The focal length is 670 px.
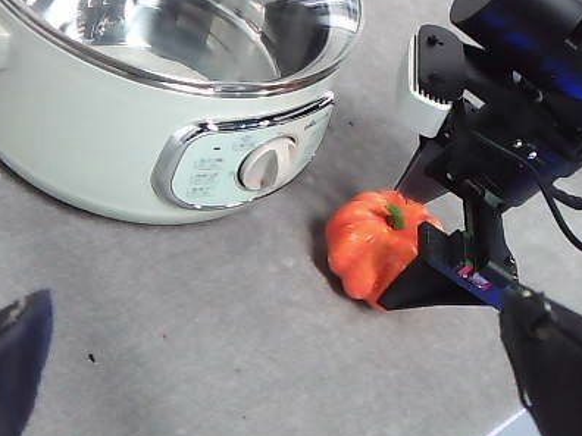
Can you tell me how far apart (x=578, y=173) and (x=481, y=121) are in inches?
12.91

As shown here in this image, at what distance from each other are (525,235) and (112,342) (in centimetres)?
35.1

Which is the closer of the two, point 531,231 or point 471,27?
point 471,27

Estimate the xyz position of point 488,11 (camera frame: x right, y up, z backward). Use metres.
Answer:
(0.094, 0.099, -0.315)

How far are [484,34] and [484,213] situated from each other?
0.362ft

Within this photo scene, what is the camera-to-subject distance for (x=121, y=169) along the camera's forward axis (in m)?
0.371

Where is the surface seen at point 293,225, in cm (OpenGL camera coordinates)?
(0.2, -0.5, -48.2)

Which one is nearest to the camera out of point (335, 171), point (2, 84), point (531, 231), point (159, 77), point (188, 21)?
point (159, 77)

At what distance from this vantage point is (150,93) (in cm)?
32.8

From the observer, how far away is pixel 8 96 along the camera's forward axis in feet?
1.185

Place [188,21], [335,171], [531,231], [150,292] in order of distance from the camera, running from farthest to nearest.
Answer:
[531,231] → [335,171] → [188,21] → [150,292]

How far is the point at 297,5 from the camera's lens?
0.459 meters

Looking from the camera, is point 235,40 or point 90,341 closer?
point 90,341

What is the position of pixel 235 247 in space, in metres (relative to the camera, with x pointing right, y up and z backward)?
(-0.037, -0.020, -0.453)

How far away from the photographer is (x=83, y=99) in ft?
1.108

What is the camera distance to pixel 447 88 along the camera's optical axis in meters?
0.351

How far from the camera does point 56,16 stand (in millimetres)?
442

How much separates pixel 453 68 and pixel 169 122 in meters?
0.153

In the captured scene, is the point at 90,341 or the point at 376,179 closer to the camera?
the point at 90,341

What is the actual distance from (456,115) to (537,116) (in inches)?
1.65

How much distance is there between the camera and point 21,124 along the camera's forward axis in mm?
369

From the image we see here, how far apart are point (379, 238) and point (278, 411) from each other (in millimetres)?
125

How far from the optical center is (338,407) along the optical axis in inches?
16.15
